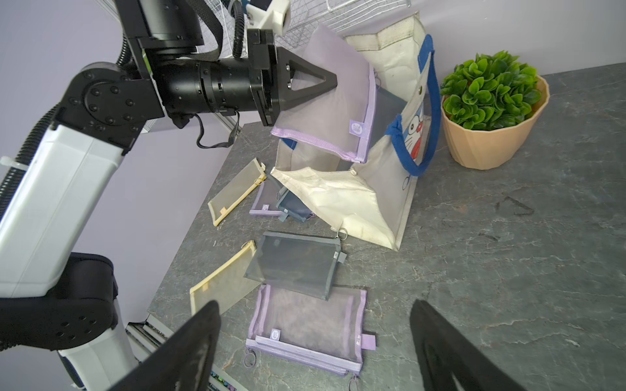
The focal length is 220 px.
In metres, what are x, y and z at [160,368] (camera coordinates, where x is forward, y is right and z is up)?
(0.062, -0.043, -0.047)

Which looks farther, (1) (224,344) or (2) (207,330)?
(1) (224,344)

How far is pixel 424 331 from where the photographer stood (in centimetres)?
8.5

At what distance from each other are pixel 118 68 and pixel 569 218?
0.598 meters

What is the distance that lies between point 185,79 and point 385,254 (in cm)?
40.7

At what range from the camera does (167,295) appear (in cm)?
65.1

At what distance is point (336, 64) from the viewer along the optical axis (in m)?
0.270

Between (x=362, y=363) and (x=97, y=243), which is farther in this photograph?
(x=97, y=243)

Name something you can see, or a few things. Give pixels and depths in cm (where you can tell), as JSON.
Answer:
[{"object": "off-white canvas bag", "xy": [341, 199], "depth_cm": 37.9}, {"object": "lilac mesh pencil pouch", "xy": [328, 111]}]

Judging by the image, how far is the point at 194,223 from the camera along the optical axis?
2.499 feet

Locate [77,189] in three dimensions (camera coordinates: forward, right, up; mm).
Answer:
(196, -213, 0)

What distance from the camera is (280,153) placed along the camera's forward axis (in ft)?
1.190

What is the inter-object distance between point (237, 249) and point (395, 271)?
1.379 ft

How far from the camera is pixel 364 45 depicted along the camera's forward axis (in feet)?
1.291

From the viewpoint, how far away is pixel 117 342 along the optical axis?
0.279 meters

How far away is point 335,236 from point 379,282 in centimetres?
13.1

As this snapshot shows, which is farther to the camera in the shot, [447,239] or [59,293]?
[447,239]

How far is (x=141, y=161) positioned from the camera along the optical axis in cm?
67.3
